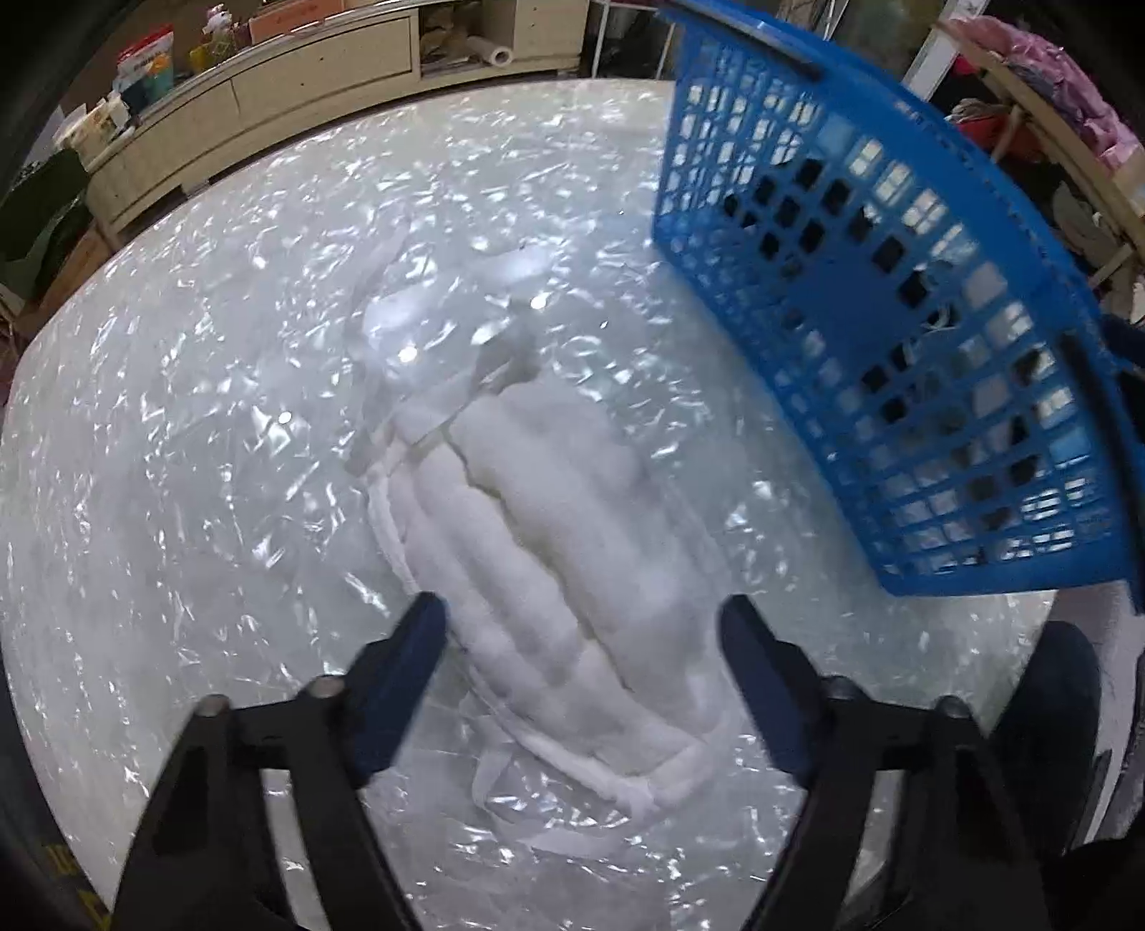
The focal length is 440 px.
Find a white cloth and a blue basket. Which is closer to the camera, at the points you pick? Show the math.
White cloth: pixel (514, 505), depth ≈ 13.0 cm
Blue basket: pixel (916, 318), depth ≈ 8.5 cm
Compare the depths: 8.5 < 13.0
Closer: blue basket
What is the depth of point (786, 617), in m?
0.15
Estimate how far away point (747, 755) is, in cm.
12.9
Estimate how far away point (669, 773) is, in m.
0.11
